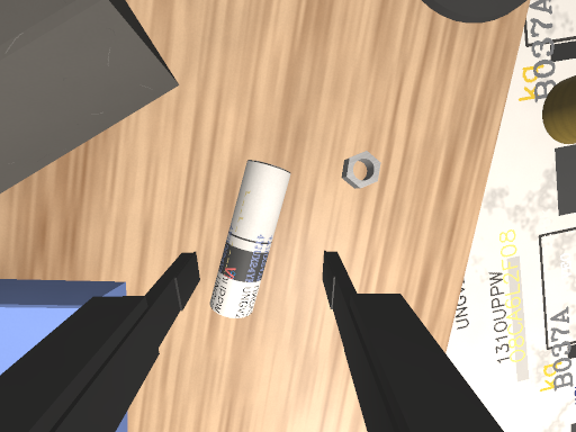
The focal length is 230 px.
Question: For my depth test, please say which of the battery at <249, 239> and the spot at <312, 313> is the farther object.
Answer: The spot at <312, 313> is the farther one.

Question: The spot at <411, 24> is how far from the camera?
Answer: The camera is 4.5 inches from the spot at <411, 24>.

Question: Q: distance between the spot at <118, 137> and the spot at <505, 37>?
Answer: 8.0 inches

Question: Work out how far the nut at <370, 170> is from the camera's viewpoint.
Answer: 4.6 inches, roughly.

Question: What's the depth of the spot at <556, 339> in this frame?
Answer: I'd say 5.6 inches.

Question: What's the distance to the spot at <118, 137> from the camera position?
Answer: I'd say 4.3 inches.

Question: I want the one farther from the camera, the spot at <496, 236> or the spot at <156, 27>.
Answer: The spot at <496, 236>, by depth.

